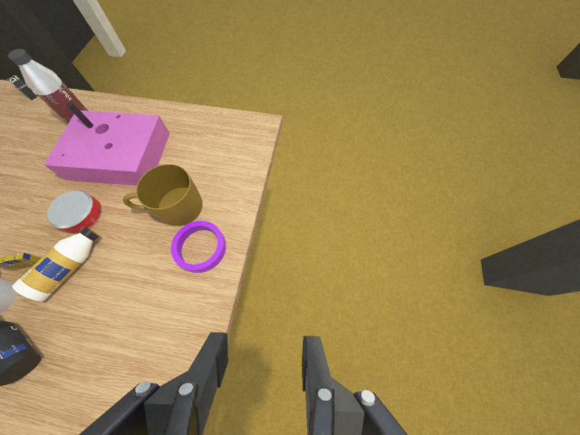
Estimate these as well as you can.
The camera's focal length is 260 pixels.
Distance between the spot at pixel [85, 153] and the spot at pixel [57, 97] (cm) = 15.2 cm
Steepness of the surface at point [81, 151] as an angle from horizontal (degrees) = 0°
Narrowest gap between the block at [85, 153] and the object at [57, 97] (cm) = 1.3 cm
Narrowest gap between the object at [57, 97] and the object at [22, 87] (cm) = 14.6 cm
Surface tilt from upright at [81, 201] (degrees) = 90°
